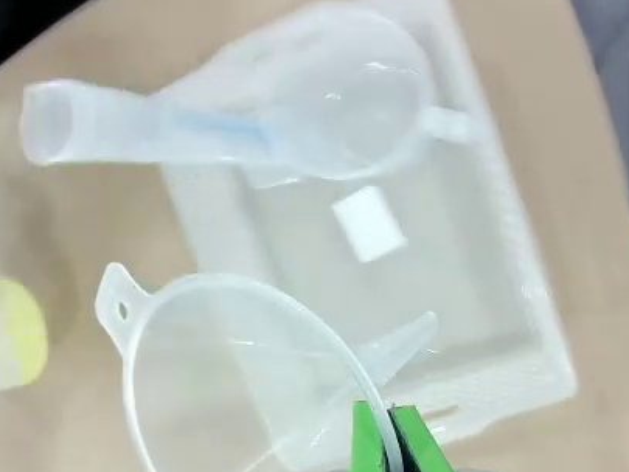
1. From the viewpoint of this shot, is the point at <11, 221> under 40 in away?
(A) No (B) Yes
B
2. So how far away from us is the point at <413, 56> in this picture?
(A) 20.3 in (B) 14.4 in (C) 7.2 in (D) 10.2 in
B
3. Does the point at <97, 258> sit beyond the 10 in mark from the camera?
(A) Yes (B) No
A
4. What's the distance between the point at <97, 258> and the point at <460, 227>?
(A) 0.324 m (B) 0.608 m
A
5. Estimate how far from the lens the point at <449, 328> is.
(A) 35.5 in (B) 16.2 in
B
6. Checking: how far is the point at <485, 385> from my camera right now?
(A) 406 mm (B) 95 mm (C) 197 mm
A
